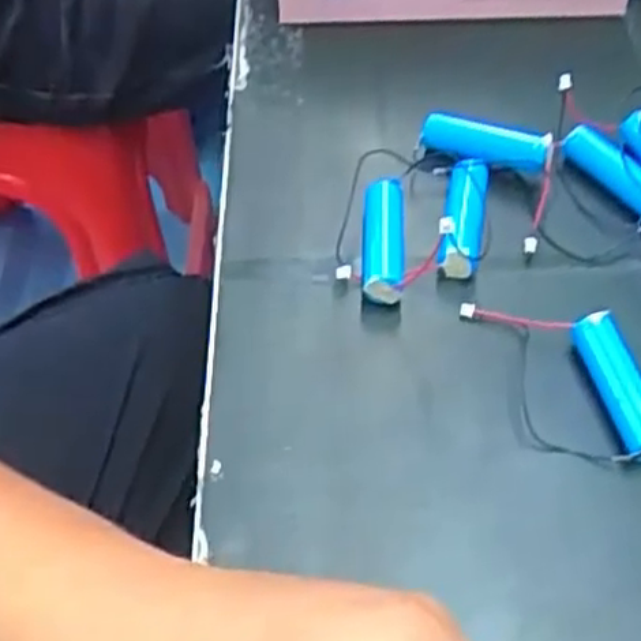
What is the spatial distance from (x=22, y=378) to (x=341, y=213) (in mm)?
254

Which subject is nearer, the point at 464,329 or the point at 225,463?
the point at 225,463

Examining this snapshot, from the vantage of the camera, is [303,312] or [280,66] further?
[280,66]

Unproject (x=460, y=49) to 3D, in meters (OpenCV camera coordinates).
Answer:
(0.064, -0.125, 0.426)

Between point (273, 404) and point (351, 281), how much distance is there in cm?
5.9

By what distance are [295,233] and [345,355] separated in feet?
0.18

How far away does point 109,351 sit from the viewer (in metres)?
0.52

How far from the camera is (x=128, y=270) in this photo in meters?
0.57

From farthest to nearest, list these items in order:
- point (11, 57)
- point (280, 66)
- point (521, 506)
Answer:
point (11, 57) > point (280, 66) > point (521, 506)

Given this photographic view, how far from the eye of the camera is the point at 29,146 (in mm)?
887

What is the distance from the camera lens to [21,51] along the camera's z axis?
2.534 ft

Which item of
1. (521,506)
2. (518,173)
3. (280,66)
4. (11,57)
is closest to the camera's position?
(521,506)

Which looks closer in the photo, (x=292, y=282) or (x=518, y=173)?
(x=292, y=282)

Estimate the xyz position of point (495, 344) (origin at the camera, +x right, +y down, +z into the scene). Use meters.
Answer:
(0.061, 0.008, 0.318)

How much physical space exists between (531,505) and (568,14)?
0.25 metres

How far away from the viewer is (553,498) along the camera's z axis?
282mm

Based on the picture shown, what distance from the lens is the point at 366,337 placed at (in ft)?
1.05

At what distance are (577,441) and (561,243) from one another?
8.5cm

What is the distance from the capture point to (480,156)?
35.3 centimetres

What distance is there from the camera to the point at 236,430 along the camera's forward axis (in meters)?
0.29

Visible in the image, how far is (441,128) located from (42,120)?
58.4 cm

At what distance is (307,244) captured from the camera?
13.22 inches

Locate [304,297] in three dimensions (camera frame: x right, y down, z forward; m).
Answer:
(-0.006, -0.008, 0.326)
